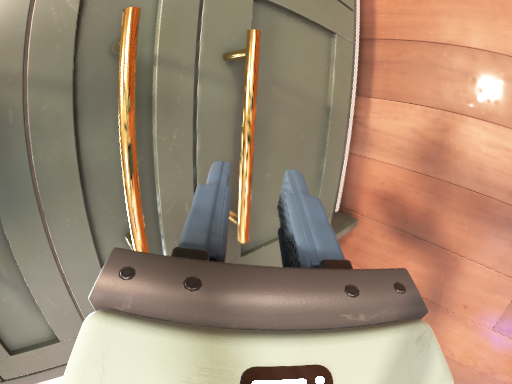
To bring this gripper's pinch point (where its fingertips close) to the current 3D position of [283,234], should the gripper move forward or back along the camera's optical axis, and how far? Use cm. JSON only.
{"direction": "back", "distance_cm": 2.3}

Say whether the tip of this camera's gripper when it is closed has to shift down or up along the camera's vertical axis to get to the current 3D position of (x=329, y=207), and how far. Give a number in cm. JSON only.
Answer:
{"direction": "down", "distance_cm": 3.3}

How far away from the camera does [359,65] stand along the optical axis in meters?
0.49

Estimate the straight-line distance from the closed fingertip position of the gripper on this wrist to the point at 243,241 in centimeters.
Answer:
10.9

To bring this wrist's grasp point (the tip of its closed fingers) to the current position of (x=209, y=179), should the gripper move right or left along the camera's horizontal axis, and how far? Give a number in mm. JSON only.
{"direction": "left", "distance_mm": 23}

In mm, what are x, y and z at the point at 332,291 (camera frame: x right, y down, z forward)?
(21, 27, 62)

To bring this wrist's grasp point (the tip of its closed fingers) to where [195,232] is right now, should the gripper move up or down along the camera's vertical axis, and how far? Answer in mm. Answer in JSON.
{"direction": "down", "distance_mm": 19}

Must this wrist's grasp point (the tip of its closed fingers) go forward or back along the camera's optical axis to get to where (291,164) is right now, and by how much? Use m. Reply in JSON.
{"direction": "forward", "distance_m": 0.191}

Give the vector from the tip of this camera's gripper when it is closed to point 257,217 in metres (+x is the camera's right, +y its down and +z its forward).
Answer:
(0.003, 0.038, 0.176)

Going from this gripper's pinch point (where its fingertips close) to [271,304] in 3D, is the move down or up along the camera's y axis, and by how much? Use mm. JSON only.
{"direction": "down", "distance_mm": 31}

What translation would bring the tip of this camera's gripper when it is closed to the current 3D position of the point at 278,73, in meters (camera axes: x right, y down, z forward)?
(0.028, -0.138, 0.123)

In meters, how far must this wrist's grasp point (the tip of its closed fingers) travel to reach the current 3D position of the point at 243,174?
0.07

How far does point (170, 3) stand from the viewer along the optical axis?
16.0cm

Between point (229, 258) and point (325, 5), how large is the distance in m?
0.38

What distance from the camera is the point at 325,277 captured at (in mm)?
66

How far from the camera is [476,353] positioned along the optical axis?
353 mm

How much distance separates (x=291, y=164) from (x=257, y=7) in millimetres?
210

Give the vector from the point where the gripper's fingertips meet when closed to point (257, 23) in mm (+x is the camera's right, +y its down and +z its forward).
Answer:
(2, -181, 79)

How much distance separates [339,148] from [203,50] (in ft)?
0.95

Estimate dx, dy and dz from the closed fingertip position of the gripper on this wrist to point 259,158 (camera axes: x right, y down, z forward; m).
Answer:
(0.005, -0.036, 0.146)
